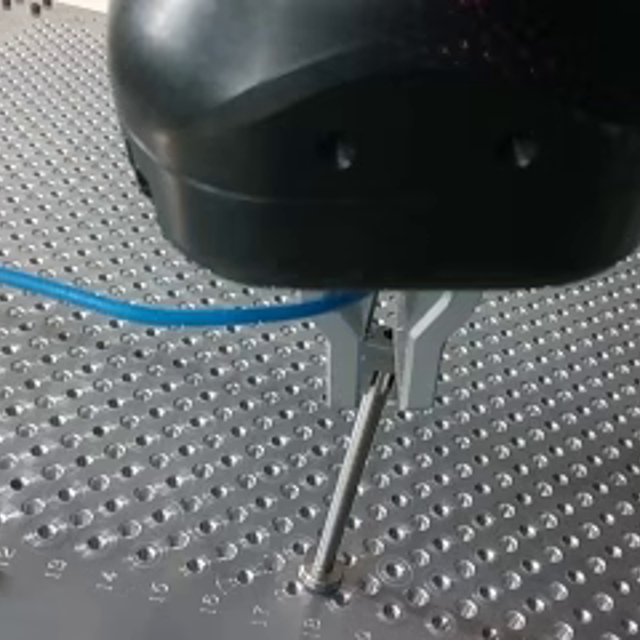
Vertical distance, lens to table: 0.269 metres
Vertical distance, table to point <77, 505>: 0.000 metres
